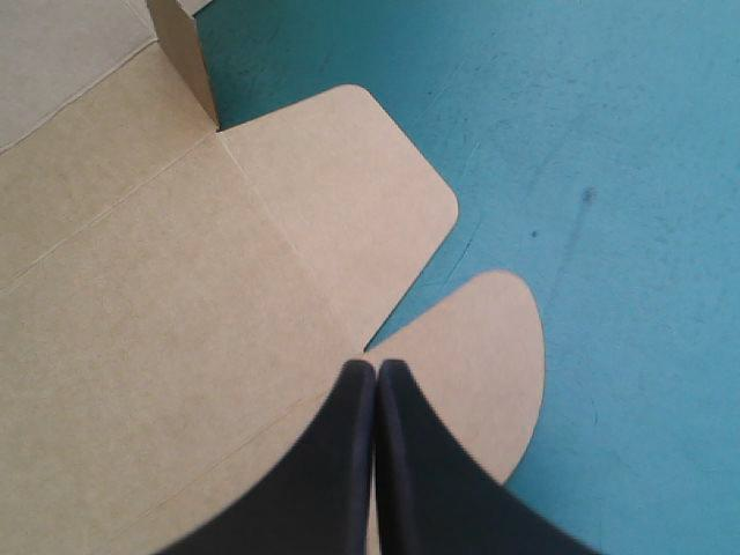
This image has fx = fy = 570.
Q1. How far does the camera sit from the point at (105, 479)?
A. 0.64 m
B. 0.32 m
A1. B

Q2. The point at (401, 95) is how far from the camera?
A. 0.17 m
B. 0.08 m
C. 0.37 m
A2. C

Q3. Looking at this photo, what's the depth of the point at (178, 179)?
A. 0.20 m
B. 0.37 m
A3. B

Q4. The point at (402, 399) — depth?
A. 0.10 m
B. 0.07 m
C. 0.03 m
D. 0.04 m
A4. A

